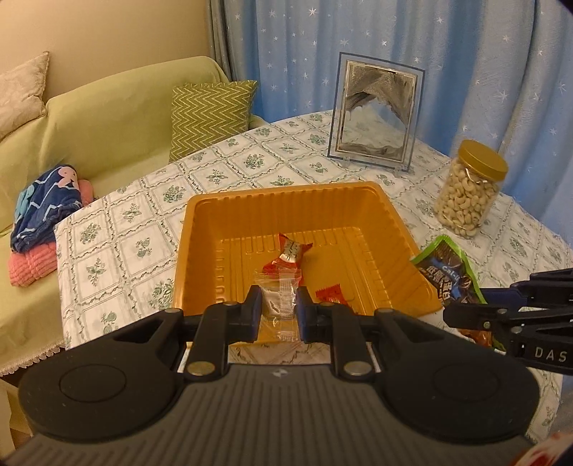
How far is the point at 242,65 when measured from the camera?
1161 millimetres

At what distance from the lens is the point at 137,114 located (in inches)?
40.44

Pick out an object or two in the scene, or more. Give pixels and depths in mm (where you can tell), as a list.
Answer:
- red wrapped candy (292,252): 320 mm
- small red packet (331,294): 302 mm
- orange tray (201,229): 335 mm
- clear-wrapped snack (279,290)
- green sofa (89,122): 897 mm

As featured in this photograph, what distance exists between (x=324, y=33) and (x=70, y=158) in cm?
118.3

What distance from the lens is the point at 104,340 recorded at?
0.063 meters

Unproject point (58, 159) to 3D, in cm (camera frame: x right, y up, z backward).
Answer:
(-100.8, 30.6, -87.7)

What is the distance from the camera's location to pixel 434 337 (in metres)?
0.071

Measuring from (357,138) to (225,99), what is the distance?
69.4 cm

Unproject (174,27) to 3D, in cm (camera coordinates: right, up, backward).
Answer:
(-60.4, 113.6, -112.0)

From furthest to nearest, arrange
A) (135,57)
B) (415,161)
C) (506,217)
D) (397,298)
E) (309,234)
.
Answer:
(135,57)
(415,161)
(506,217)
(309,234)
(397,298)

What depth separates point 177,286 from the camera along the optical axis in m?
0.246

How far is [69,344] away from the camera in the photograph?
0.241 m

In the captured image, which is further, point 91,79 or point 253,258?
point 91,79

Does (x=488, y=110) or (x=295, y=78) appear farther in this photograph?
(x=295, y=78)

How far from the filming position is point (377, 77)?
16.92 inches

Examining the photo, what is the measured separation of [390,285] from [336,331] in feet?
0.864

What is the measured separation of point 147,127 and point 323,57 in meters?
0.836

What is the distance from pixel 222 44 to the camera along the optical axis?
3.815ft
